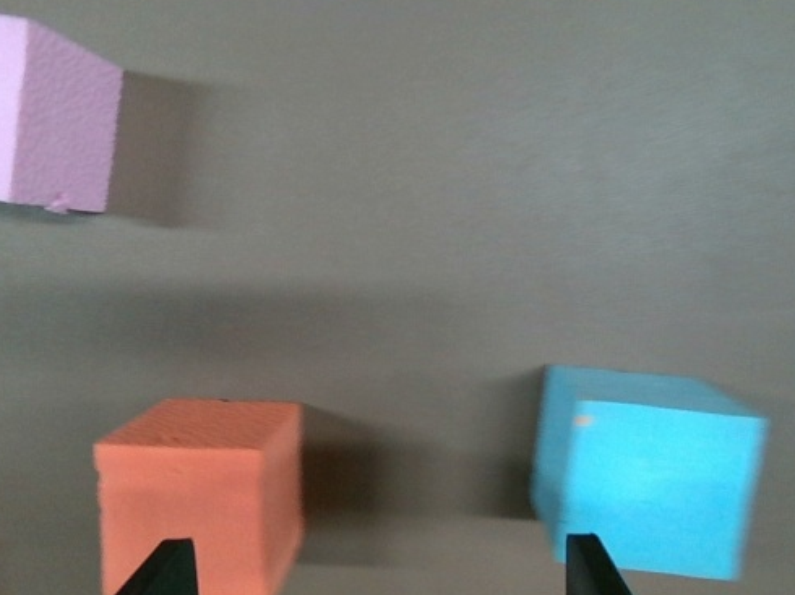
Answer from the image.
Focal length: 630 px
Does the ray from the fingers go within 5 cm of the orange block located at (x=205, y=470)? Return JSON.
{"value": false}

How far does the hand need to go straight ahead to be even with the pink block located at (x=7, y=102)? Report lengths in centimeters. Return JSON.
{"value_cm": 5.5}

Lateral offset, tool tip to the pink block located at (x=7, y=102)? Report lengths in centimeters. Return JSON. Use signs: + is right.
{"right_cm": -12.4}

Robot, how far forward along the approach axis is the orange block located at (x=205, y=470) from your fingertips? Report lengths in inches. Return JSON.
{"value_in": 2.1}

